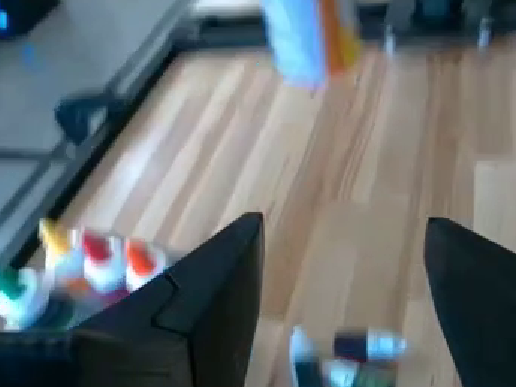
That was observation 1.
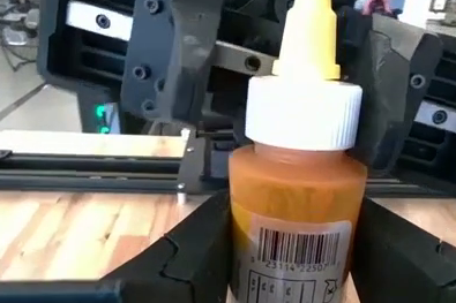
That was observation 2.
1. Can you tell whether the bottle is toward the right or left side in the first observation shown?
Left
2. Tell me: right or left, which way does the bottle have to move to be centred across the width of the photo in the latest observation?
Left
